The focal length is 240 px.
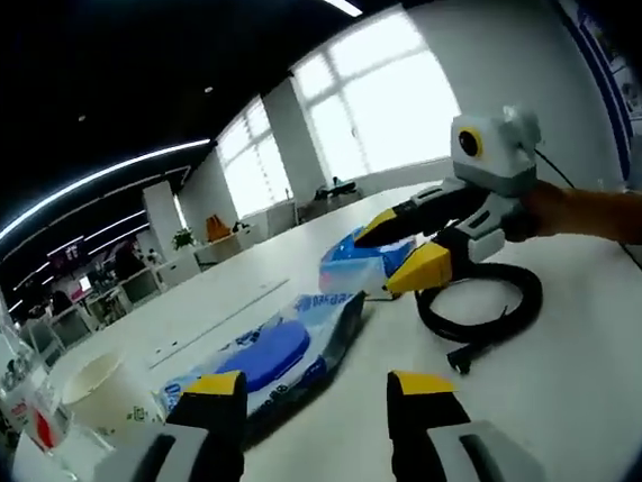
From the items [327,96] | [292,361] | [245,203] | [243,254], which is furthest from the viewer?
[245,203]

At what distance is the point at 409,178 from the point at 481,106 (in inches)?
40.75

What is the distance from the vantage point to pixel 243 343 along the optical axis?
23.5 cm

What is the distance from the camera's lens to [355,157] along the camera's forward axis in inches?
101.03

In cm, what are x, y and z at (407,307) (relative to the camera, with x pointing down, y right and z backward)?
(6.7, 8.9, -22.7)

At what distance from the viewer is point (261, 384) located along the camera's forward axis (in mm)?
153

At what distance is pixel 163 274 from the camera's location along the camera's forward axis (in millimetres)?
2447

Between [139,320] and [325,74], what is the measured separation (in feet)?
9.662

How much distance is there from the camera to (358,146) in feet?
8.169

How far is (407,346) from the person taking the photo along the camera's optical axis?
0.172 metres

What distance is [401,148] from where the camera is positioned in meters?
2.156

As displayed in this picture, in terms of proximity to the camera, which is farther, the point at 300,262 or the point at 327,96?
the point at 327,96

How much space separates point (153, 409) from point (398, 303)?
0.836ft

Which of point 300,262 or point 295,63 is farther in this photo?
point 295,63

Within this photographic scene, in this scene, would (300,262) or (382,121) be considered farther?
(382,121)

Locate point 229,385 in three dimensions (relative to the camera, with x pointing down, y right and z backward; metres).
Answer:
(0.061, -0.039, -0.083)

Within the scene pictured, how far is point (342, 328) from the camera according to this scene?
0.196 m

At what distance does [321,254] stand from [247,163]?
3.875 m

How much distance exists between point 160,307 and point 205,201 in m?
5.521

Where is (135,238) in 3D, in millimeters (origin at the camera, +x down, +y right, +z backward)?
(-181, -4442, -4477)

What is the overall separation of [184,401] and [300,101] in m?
3.269

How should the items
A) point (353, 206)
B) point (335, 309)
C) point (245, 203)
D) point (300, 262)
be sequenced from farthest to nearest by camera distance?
1. point (245, 203)
2. point (353, 206)
3. point (300, 262)
4. point (335, 309)

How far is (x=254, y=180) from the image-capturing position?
12.936ft
